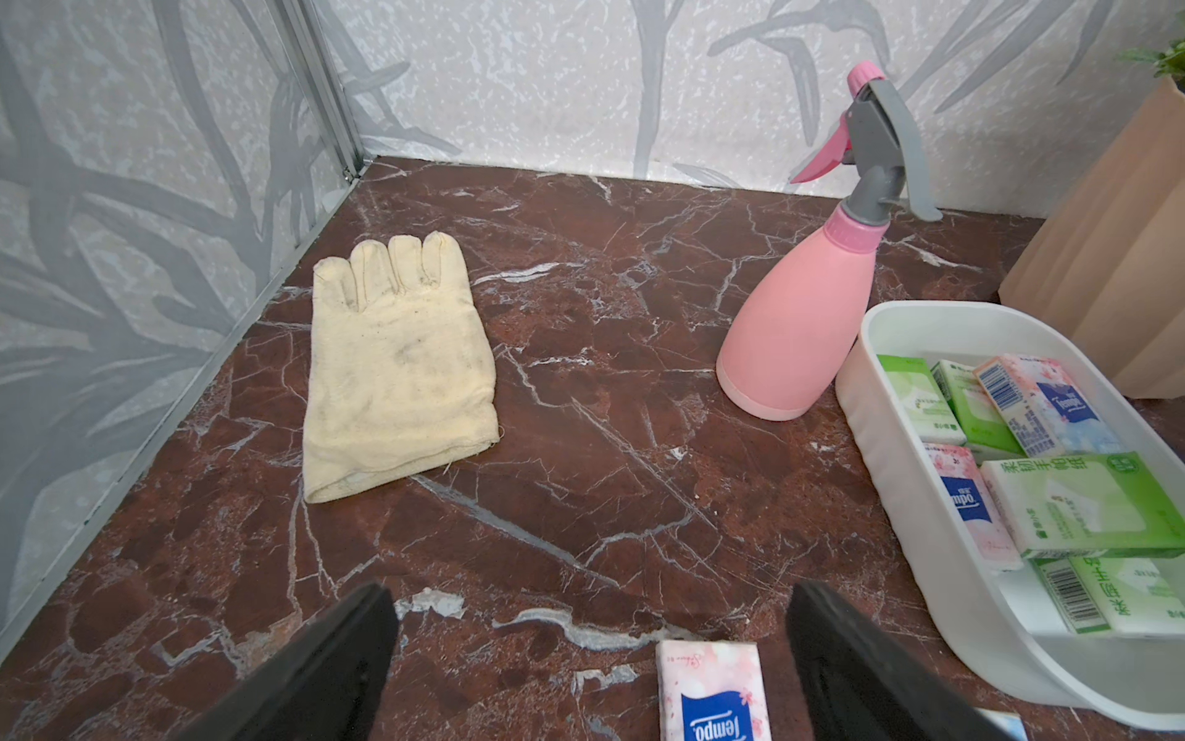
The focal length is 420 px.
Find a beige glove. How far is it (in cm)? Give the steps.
Position in the image: (401, 376)
Edges: (310, 371), (493, 359)
Apparent size = √((493 - 310)² + (371 - 359)²) = 183 px
Actual size ≈ 14.3 cm
Depth = focal length · actual size / apparent size = 420 · 14.3 / 183 = 32.8 cm
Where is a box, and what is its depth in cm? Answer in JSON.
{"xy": [1080, 505], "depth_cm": 24.4}
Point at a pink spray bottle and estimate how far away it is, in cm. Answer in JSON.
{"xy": [792, 333], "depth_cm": 27.3}
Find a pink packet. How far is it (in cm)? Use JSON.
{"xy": [952, 459], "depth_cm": 28.4}
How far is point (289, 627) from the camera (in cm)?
23.7
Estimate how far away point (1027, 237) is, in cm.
50.1
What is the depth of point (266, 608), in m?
0.24
